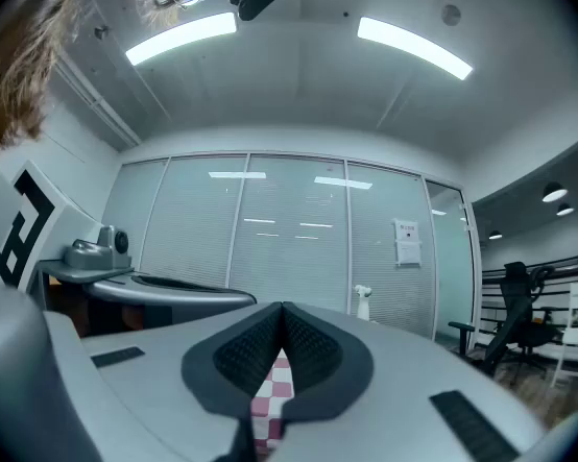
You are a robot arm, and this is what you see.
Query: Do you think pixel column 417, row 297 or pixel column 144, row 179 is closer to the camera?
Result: Pixel column 417, row 297.
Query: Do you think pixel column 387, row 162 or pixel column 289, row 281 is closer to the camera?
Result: Pixel column 289, row 281.
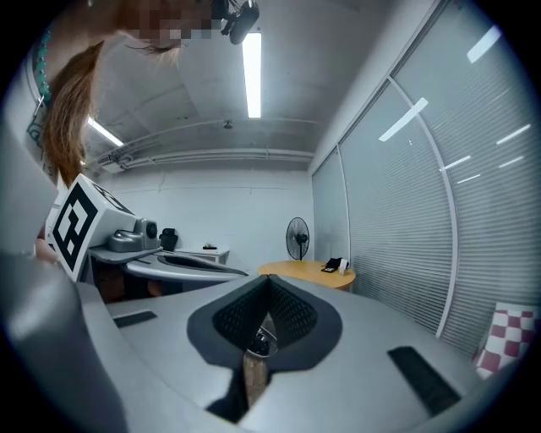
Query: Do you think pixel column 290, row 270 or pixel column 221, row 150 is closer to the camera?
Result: Pixel column 290, row 270.
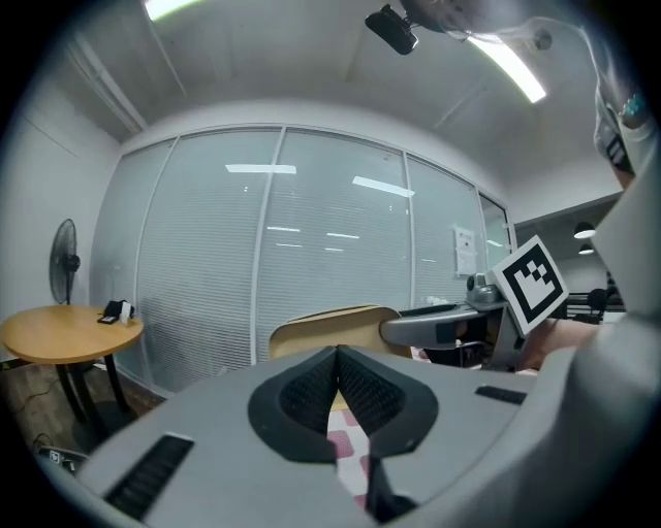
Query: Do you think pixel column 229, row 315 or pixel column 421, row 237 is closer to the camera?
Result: Pixel column 229, row 315.
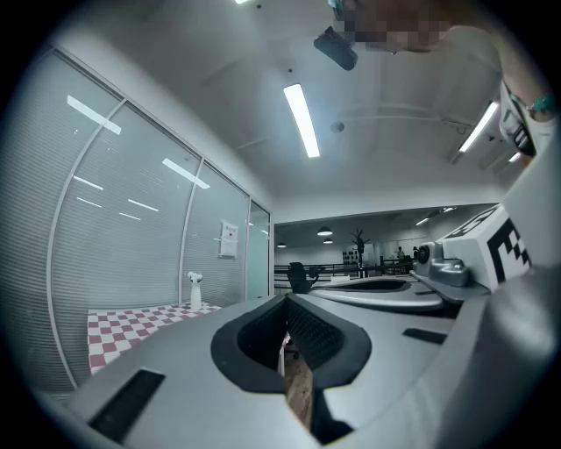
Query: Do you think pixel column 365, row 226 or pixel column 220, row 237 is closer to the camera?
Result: Pixel column 220, row 237.
